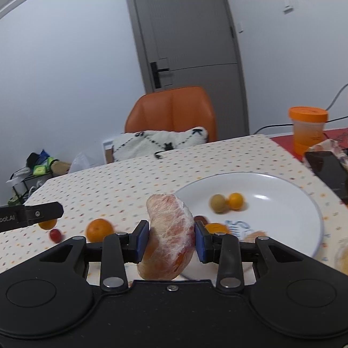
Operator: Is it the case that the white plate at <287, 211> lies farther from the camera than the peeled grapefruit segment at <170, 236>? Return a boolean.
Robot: true
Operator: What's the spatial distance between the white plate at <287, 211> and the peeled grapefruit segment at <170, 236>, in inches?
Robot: 7.7 inches
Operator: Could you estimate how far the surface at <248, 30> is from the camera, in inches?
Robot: 47.3 inches
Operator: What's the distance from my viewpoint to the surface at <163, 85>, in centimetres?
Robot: 161.0 centimetres
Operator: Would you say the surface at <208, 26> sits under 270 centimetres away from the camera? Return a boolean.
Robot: true
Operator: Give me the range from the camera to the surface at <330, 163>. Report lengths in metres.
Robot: 0.313 metres
